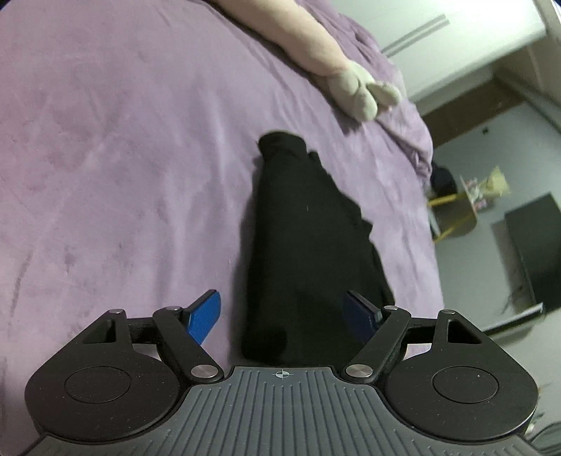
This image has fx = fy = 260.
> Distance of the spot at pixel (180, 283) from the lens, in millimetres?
It's roughly 178 millimetres from the lens.
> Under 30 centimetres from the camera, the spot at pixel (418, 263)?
no
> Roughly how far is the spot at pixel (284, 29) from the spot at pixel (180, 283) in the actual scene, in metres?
About 0.561 metres, straight-line.
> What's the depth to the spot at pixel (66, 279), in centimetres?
I'd estimate 12.1 centimetres.
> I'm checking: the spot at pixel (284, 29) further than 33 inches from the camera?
no
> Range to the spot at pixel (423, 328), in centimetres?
Around 8.3 centimetres.
